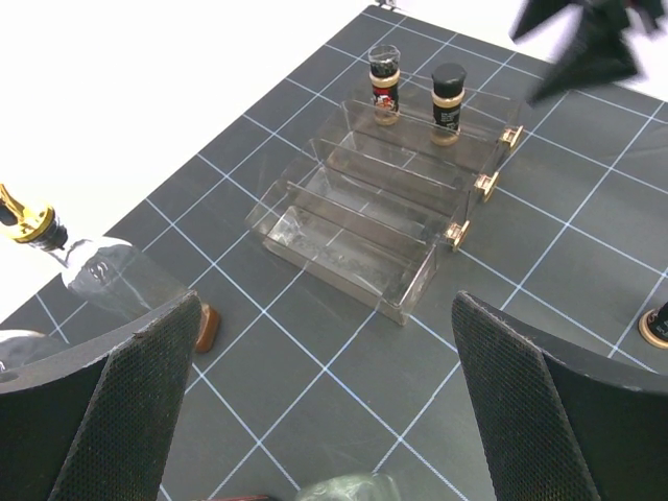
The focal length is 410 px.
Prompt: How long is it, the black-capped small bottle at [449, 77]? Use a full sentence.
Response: Measured along its longest side, the black-capped small bottle at [449, 77] is about 101 millimeters.

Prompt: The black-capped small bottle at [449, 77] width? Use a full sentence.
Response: The black-capped small bottle at [449, 77] is approximately 35 millimeters in width.

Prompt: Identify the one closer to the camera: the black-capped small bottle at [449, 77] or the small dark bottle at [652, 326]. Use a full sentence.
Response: Looking at the black-capped small bottle at [449, 77] and the small dark bottle at [652, 326], the camera sits closer to the small dark bottle.

